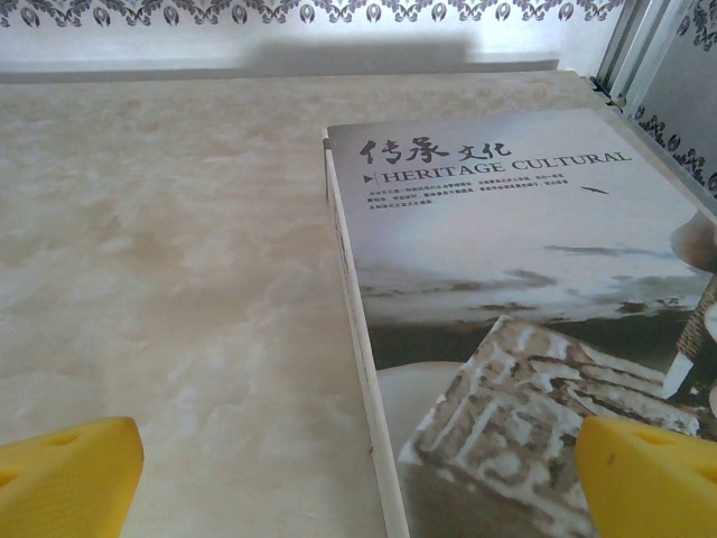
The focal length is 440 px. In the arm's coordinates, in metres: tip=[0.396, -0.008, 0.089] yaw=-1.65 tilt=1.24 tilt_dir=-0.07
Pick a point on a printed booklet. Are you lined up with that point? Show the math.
Printed booklet: at (527, 280)
Where the gripper would land if lowered straight down: below the image
Offset right in the image ~ 0.069 m
Offset up in the image ~ 0.084 m
Image right, in the arm's axes = (cos(yaw), sin(yaw)) = (cos(-1.65), sin(-1.65)) = (-0.079, -0.997)
Image up, in the arm's axes = (-sin(yaw), cos(yaw)) = (0.997, -0.079)
Move = offset right * image right + offset up * image up = 0.069 * (-0.079, -0.997) + 0.084 * (0.997, -0.079) = (0.078, -0.075) m
Goal = tip + move = (0.396, -0.008) + (0.078, -0.075) = (0.474, -0.083) m
Distance to move = sqrt(0.078**2 + (-0.075)**2) = 0.108 m
Lined up (within 0.02 m)? 0.108 >= 0.02, so no
